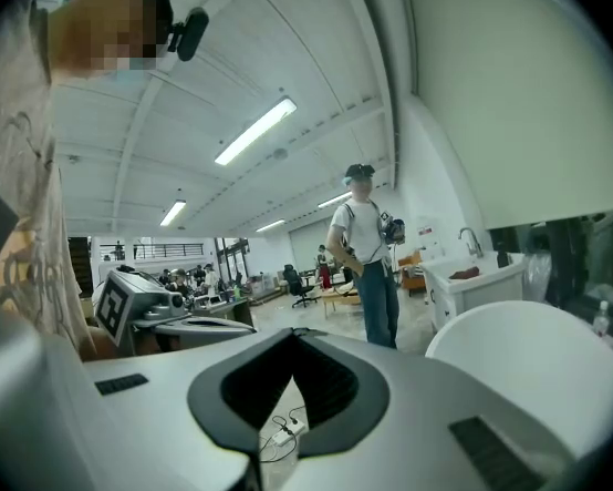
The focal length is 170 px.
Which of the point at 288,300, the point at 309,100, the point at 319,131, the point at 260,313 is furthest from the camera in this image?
the point at 288,300

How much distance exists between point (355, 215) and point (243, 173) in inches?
93.31

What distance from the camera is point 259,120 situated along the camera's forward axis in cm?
139.6

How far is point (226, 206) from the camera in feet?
12.112

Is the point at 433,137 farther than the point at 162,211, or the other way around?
the point at 162,211

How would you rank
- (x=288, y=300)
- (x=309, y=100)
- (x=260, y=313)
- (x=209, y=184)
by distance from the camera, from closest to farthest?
(x=309, y=100) < (x=209, y=184) < (x=260, y=313) < (x=288, y=300)

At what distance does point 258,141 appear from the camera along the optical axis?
2.059 metres

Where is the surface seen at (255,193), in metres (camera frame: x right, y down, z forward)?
(-1.137, -1.166, 3.532)

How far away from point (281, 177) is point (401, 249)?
3185mm

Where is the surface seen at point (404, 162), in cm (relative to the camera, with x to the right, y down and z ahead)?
(179.8, -149.9, 266.6)

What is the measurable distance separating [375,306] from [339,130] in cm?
219.7

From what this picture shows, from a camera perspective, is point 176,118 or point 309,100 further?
point 309,100

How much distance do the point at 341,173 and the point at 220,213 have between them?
3.106 m

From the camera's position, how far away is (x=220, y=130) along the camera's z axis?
1.639 metres

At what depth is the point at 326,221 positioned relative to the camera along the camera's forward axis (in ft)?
15.909

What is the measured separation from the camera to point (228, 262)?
457.5 cm

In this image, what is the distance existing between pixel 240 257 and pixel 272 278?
3.851 feet

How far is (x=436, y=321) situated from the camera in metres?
1.236

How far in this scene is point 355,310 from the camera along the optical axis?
292.3 centimetres

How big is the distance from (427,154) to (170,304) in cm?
231.3

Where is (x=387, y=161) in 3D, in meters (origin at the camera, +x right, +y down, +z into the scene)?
(1.827, -1.858, 3.338)

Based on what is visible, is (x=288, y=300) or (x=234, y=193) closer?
(x=234, y=193)

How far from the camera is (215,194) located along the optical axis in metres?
3.074
